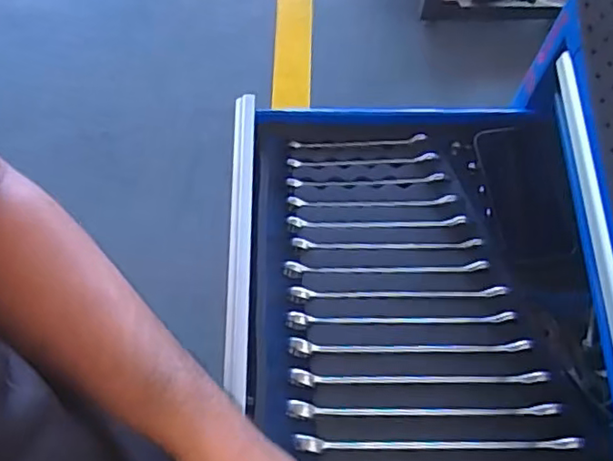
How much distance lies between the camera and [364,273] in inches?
24.22

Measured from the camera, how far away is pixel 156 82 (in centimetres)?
173.8

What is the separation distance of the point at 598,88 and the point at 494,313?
0.23 m

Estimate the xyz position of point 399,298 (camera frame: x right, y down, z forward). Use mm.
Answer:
(92, 67, 605)

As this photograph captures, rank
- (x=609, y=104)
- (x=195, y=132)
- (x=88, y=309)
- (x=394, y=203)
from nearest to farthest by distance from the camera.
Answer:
1. (x=88, y=309)
2. (x=609, y=104)
3. (x=394, y=203)
4. (x=195, y=132)

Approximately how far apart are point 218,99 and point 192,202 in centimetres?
29.5

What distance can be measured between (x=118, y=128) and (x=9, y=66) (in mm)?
401

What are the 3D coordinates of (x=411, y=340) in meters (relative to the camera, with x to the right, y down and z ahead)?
(0.101, 0.106, 0.589)

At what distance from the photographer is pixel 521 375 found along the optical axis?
1.874 feet

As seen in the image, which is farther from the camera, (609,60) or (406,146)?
(406,146)

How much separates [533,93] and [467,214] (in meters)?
0.16

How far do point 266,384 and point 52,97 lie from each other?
4.674 ft

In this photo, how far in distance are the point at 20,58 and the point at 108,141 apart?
39.7cm

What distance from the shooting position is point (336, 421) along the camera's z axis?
0.55 m

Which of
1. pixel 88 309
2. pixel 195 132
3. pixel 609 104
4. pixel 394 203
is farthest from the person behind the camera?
pixel 195 132

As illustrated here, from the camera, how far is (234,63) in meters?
1.80

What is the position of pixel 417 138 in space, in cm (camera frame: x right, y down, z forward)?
(12.2, -10.2, 67.3)

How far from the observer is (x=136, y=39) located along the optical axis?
1792 mm

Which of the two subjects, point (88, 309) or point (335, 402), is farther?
point (335, 402)

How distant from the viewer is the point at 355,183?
0.65 metres

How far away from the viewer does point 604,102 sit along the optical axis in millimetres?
517

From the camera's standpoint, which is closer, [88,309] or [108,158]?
[88,309]

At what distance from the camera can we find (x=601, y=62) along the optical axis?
1.724 feet
